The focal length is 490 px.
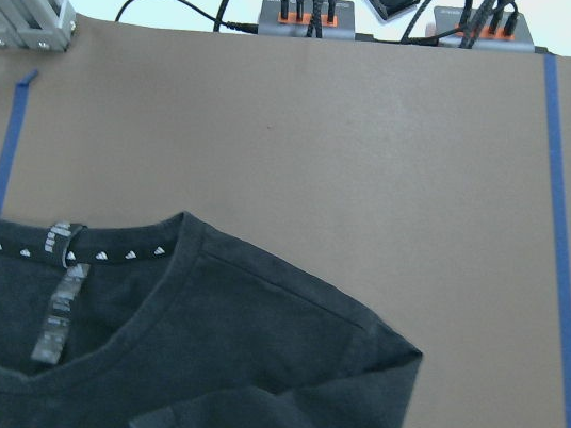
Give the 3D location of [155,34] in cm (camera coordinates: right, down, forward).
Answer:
(-10.2, -14.0, 38.8)

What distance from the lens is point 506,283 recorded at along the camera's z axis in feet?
1.111

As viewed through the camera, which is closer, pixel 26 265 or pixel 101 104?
pixel 26 265

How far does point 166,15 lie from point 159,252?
11.50 inches

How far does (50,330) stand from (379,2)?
1.415ft

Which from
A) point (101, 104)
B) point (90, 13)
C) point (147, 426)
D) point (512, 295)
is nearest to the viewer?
point (147, 426)

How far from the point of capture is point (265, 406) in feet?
0.973

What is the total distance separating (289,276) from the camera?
1.095 feet

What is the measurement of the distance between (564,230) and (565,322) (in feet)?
0.215

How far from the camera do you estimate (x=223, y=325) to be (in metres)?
0.327

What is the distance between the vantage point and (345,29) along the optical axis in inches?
18.79

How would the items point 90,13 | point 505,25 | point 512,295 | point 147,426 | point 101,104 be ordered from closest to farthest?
point 147,426
point 512,295
point 101,104
point 505,25
point 90,13

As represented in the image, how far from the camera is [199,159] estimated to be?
362 millimetres

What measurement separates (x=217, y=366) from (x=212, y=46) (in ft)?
0.787

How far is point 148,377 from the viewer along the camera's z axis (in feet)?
1.035

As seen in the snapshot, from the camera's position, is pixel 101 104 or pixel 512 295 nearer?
pixel 512 295

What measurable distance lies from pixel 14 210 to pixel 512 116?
1.220ft

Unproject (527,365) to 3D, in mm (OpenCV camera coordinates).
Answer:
(161, 101, 323)

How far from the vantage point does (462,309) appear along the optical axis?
334 mm

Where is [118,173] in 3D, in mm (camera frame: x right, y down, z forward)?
(-120, -29, 357)

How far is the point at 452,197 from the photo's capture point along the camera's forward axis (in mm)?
356

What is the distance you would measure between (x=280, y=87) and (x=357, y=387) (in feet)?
0.731
